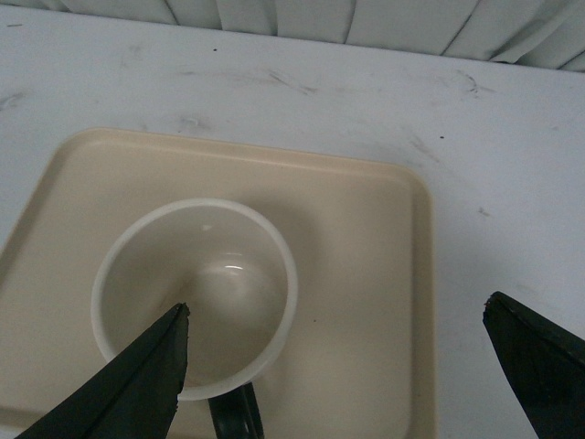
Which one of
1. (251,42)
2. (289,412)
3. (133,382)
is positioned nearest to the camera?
(133,382)

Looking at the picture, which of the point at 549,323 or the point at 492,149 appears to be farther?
the point at 492,149

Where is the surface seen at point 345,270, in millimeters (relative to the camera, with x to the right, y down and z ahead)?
(38, 33, 263)

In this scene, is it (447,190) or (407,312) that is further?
(447,190)

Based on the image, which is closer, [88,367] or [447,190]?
[88,367]

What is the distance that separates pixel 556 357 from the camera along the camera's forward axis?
0.075 m

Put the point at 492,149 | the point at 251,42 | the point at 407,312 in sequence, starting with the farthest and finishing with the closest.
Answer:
the point at 251,42
the point at 492,149
the point at 407,312

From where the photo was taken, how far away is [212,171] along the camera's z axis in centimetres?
29.5

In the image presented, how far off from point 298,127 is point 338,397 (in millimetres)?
217

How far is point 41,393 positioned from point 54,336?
3.4 cm

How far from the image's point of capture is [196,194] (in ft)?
0.942

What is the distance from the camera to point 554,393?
77 mm

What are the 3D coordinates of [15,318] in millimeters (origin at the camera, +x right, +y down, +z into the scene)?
(-186, 63, 241)

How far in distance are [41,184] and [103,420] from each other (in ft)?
0.905

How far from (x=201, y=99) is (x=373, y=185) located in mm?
175

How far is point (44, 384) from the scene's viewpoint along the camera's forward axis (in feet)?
0.739

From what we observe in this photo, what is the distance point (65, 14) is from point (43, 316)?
32.6 centimetres

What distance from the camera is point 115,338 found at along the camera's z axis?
16.9 centimetres

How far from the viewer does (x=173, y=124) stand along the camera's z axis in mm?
321

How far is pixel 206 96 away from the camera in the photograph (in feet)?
1.102

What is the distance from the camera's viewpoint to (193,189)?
28.8cm

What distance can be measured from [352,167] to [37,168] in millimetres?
259

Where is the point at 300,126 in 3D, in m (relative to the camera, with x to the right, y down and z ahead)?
(0.006, -0.086, 0.323)
